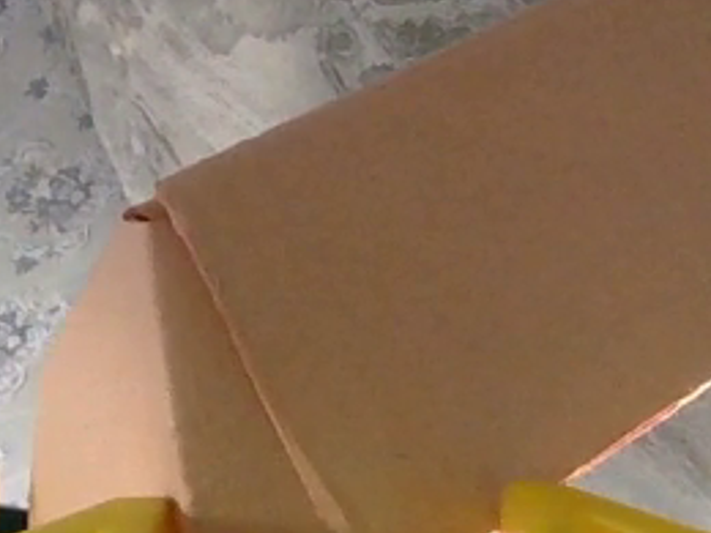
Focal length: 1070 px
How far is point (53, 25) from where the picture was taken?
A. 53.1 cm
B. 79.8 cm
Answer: A
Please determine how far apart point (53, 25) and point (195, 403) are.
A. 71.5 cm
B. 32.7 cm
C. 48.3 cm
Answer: C
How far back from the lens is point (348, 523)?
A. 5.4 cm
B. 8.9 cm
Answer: B
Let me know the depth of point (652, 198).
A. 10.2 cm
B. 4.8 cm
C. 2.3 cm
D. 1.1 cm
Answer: A
